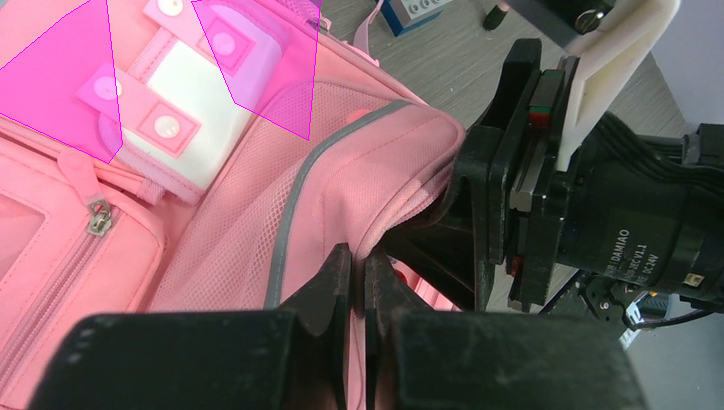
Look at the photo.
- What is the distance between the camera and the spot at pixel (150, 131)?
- 0.209 meters
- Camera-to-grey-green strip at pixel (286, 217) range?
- 0.160 meters
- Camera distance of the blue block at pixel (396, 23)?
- 0.407 meters
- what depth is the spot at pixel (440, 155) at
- 0.153 meters
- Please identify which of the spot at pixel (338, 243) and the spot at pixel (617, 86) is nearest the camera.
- The spot at pixel (617, 86)
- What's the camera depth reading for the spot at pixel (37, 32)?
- 0.194 meters
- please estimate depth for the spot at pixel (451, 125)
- 0.173 meters
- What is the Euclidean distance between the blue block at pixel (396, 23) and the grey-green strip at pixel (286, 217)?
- 0.331 meters
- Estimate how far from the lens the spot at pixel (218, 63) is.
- 0.221 meters
